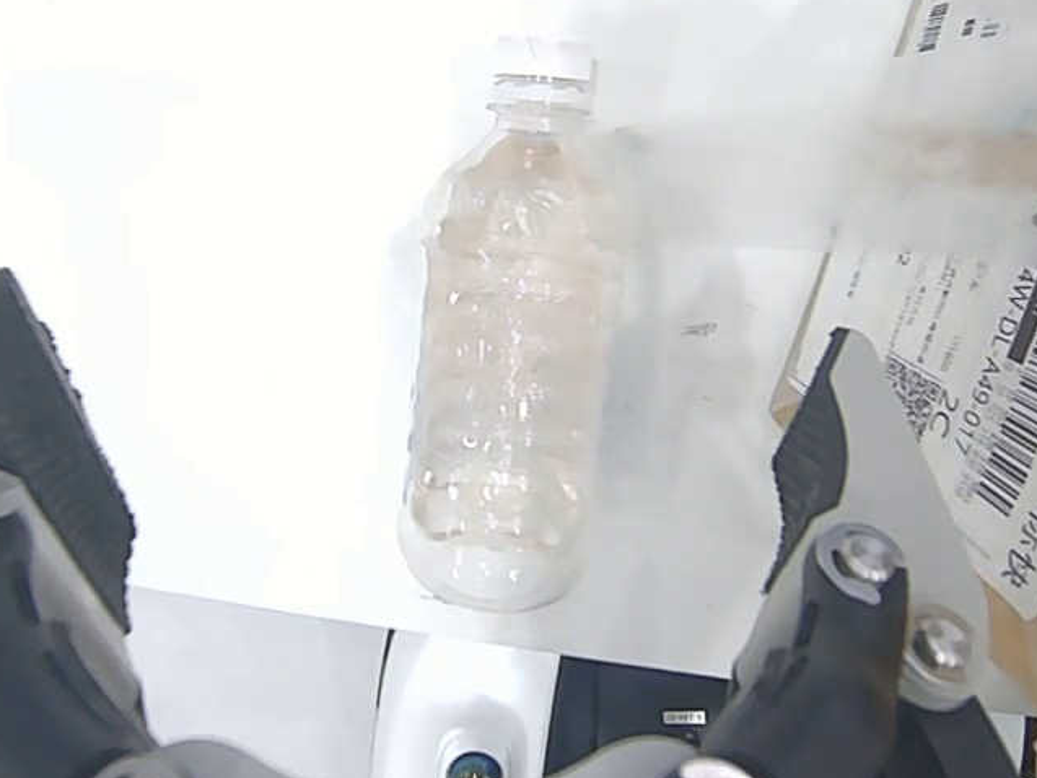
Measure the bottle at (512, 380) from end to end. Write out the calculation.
True size ≈ 19.1 cm
Edge pixels: (490, 610), (545, 41)
Size in the image = sqrt((545 - 490)^2 + (610 - 41)^2) = 572 px
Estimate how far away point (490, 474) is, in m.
0.241
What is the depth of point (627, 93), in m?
0.266
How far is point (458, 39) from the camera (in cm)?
26.6
